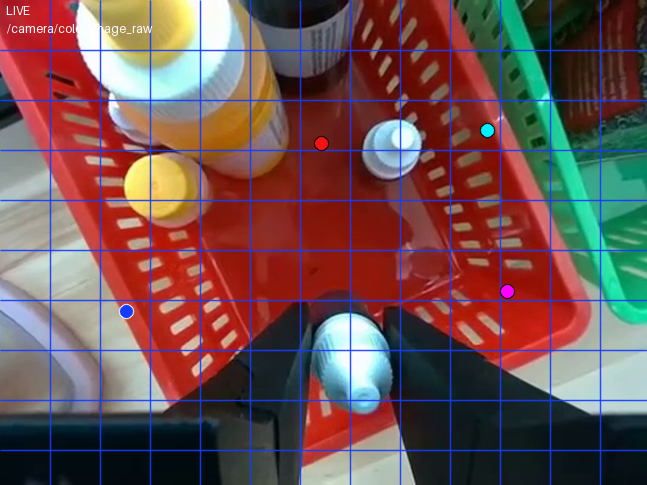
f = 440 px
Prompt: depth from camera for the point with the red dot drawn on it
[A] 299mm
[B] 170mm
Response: B

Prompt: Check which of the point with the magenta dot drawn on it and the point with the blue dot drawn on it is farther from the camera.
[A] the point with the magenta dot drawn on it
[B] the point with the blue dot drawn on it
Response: A

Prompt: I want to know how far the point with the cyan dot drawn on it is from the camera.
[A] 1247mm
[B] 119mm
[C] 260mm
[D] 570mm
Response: B

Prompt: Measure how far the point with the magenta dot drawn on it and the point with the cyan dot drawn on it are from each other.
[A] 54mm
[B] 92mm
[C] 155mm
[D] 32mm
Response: A

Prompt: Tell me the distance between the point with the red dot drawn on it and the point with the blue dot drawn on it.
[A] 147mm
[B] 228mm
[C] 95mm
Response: C

